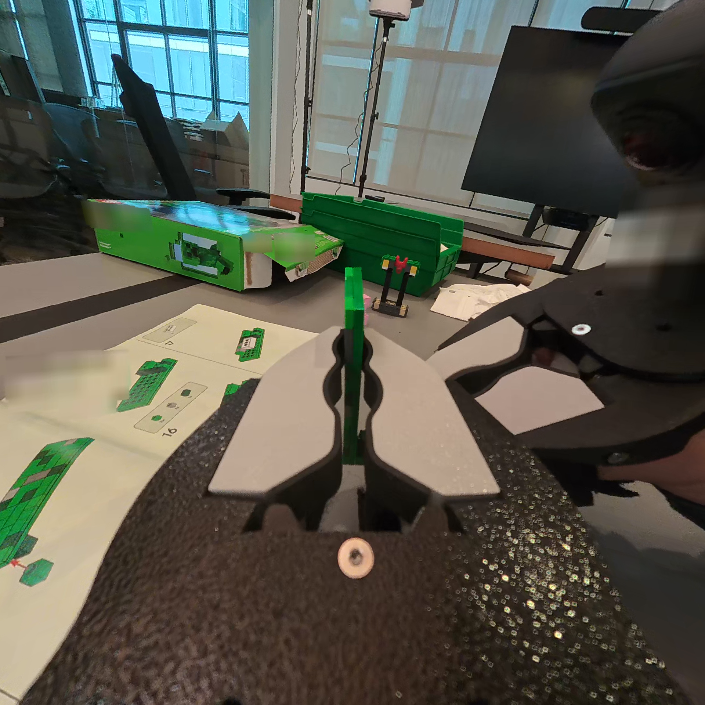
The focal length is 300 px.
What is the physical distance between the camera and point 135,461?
161mm

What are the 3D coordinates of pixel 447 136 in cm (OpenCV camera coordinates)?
(110.5, -252.6, 345.7)

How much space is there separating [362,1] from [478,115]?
68.17 inches

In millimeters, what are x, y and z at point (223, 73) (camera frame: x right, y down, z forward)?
(-1656, -3593, 3806)

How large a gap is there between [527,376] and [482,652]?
0.10 m

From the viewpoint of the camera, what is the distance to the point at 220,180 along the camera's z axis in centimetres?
370.3

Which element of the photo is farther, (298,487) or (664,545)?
(664,545)

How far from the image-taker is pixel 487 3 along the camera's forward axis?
290.1 cm

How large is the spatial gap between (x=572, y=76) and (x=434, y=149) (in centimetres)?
174.0

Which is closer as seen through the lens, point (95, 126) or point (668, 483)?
point (668, 483)

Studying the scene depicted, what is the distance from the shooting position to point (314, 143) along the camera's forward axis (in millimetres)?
3929

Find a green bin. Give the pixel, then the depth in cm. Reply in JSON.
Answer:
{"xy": [385, 236], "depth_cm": 52.0}

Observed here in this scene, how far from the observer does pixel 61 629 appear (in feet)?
0.35

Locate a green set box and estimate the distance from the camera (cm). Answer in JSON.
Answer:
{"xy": [198, 244], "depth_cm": 40.7}

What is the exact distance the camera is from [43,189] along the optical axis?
200.9cm

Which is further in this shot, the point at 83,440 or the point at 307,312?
the point at 307,312

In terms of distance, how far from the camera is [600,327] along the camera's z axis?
0.12 metres

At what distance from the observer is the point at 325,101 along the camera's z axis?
3.68 metres

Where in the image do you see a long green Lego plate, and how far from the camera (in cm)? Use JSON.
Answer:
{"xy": [353, 305], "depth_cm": 9.7}

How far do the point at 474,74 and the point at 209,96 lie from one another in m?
3.36

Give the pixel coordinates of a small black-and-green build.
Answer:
[394, 286]
